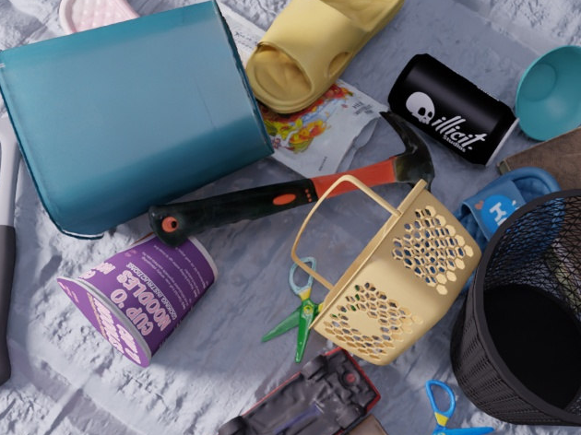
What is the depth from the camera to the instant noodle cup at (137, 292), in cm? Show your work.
Edges: (94, 328), (197, 239)
Actual span across the view ≈ 14.6 cm
Apparent span = √((197 − 94)² + (328 − 239)²) = 136 px
Focal length ≈ 850 px
Distance from the camera = focal length × actual span ÷ apparent span = 850 × 14.6 ÷ 136 = 91.2 cm
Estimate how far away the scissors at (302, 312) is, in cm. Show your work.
Edges: (310, 257), (298, 363)
Actual span across the view ≈ 12.1 cm
Apparent span = √((310 − 298)² + (363 − 257)²) = 107 px
Distance from the camera = focal length × actual span ÷ apparent span = 850 × 12.1 ÷ 107 = 96.1 cm
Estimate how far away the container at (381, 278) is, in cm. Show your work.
Edges: (440, 202), (313, 329)
Actual span across the view ≈ 18.7 cm
Apparent span = √((440 − 313)² + (329 − 202)²) = 180 px
Distance from the camera = focal length × actual span ÷ apparent span = 850 × 18.7 ÷ 180 = 88.3 cm
